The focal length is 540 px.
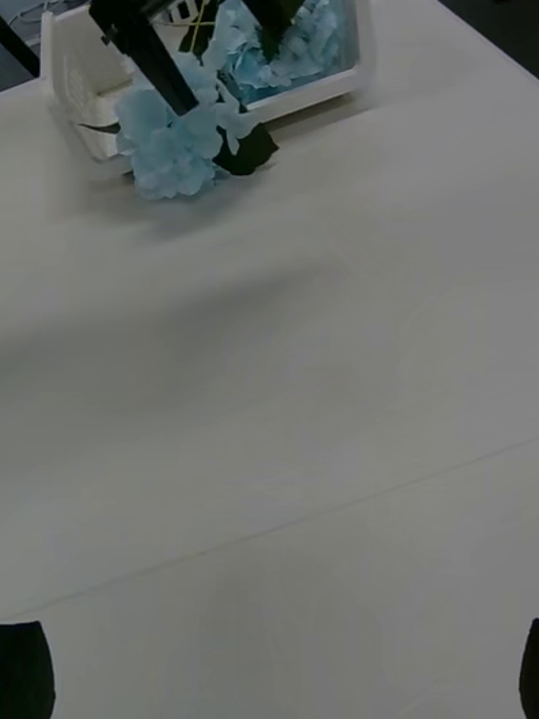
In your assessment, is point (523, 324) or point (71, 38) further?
point (71, 38)

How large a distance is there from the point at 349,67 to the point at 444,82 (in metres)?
0.113

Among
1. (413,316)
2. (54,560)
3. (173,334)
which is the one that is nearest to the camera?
(54,560)

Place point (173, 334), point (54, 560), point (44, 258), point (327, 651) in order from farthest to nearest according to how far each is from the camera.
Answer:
point (44, 258) → point (173, 334) → point (54, 560) → point (327, 651)

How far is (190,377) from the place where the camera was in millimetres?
454

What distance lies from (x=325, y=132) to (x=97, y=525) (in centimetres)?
49.2

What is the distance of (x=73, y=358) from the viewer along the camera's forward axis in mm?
500

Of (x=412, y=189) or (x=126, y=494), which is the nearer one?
(x=126, y=494)

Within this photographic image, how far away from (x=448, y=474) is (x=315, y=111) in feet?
1.610

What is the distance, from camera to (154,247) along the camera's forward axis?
57.2 centimetres

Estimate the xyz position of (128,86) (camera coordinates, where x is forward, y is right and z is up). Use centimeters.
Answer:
(78.8, -20.6, 40.0)

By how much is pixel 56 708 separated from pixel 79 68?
76.9 cm

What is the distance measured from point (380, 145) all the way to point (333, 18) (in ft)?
0.586

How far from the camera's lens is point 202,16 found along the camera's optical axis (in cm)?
61.4

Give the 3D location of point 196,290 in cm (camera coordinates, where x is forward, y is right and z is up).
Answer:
(51.6, -7.0, 6.6)

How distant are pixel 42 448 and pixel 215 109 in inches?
14.22

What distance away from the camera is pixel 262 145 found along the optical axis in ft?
1.921

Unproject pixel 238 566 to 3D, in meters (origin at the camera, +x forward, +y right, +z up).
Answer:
(0.349, -0.021, -0.137)

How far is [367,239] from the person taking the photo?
19.87 inches

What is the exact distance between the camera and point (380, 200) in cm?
53.4

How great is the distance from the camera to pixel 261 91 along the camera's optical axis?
2.173 feet

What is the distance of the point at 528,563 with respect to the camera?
1.018 ft

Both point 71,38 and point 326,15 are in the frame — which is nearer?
point 326,15
